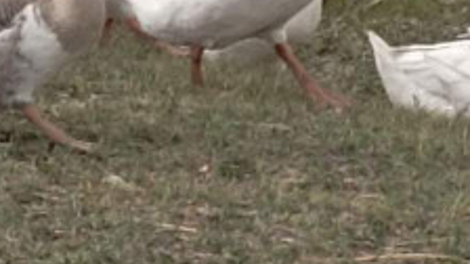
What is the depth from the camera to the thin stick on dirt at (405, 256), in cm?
667.6
